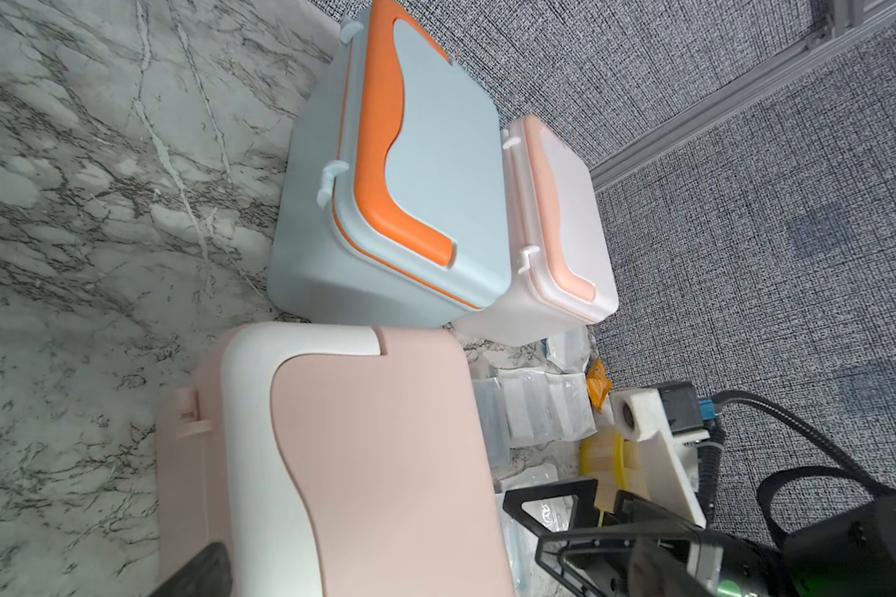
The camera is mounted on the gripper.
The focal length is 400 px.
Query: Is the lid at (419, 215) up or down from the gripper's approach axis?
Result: up
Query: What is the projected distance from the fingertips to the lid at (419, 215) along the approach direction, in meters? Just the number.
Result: 0.204
